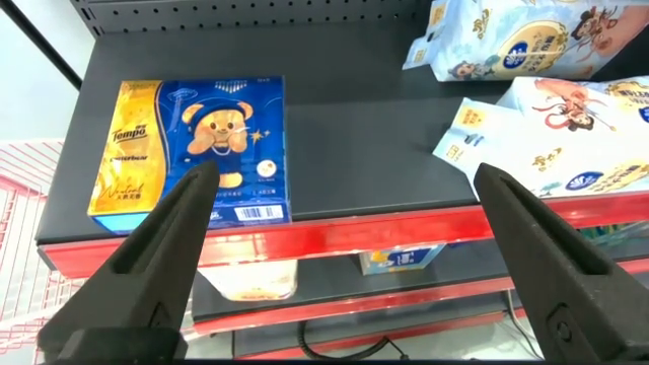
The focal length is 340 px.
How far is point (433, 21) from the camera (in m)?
0.365
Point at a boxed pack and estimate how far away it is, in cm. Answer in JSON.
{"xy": [186, 123], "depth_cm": 31.1}
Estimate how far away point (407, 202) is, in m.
0.334
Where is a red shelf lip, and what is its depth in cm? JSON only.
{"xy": [352, 234], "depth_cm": 32.8}
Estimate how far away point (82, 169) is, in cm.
34.9
